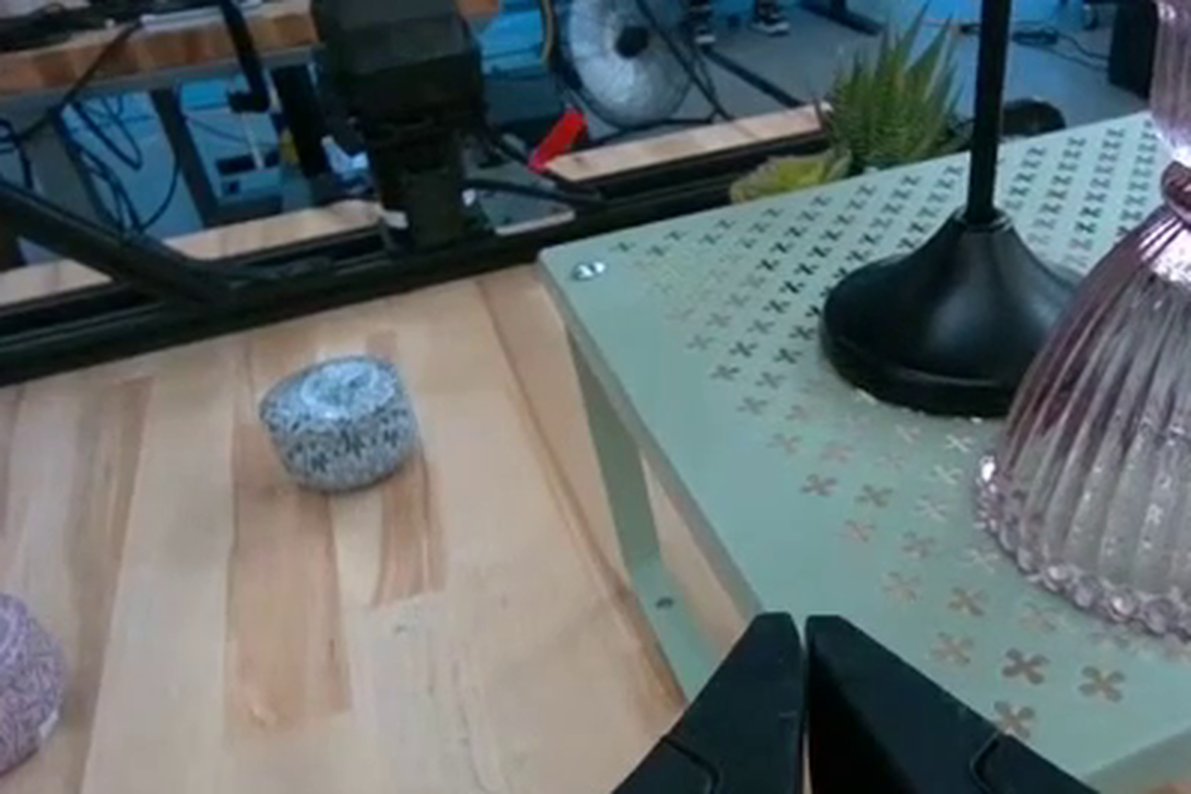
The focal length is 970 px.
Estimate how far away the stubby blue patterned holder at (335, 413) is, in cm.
41.6
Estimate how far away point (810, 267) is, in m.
0.266
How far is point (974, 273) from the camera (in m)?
0.212
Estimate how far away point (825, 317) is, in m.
0.229
